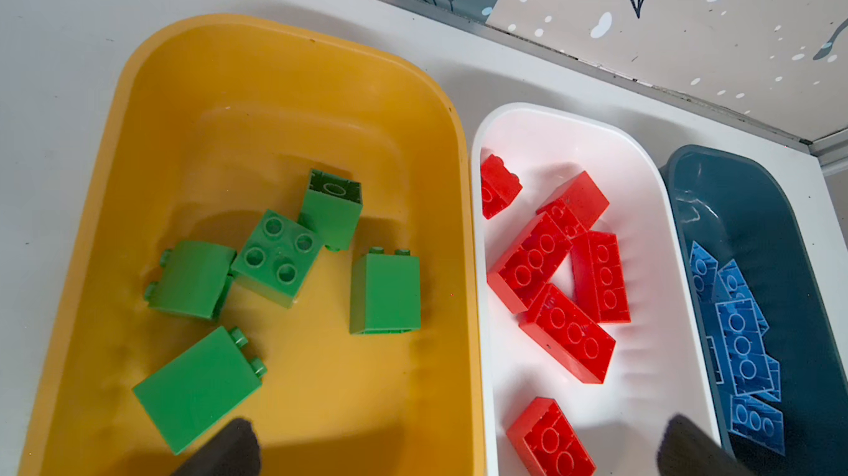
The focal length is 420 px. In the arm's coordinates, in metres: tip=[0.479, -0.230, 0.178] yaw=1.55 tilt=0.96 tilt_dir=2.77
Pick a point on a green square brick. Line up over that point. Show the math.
Green square brick: at (386, 276)
Spot straight below the gripper: (321, 411)
Error right in the image ≈ 0.021 m
Error up in the image ≈ 0.062 m
Image right, in the arm's axes = (cos(yaw), sin(yaw)) = (cos(1.55), sin(1.55)) = (0.021, 1.000)
Image up, in the arm's axes = (-sin(yaw), cos(yaw)) = (-1.000, 0.021)
Move = error right × image right + error up × image up = 0.021 × (0.021, 1.000) + 0.062 × (-1.000, 0.021) = (-0.062, 0.022) m
Goal = tip + move = (0.479, -0.230) + (-0.062, 0.022) = (0.417, -0.208) m
Distance to move = √((-0.062)² + 0.022²) = 0.066 m
Lined up before the move (within 0.02 m)? 0.066 ≥ 0.02, so no
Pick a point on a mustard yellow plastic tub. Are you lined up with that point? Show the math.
Mustard yellow plastic tub: at (249, 102)
Spot straight below the gripper: (321, 411)
Error right in the image ≈ -0.063 m
Error up in the image ≈ 0.157 m
Image right, in the arm's axes = (cos(yaw), sin(yaw)) = (cos(1.55), sin(1.55)) = (0.021, 1.000)
Image up, in the arm's axes = (-sin(yaw), cos(yaw)) = (-1.000, 0.021)
Move = error right × image right + error up × image up = -0.063 × (0.021, 1.000) + 0.157 × (-1.000, 0.021) = (-0.158, -0.060) m
Goal = tip + move = (0.479, -0.230) + (-0.158, -0.060) = (0.321, -0.290) m
Distance to move = √((-0.158)² + (-0.060)²) = 0.169 m
Lined up (within 0.02 m)? 0.169 ≥ 0.02, so no
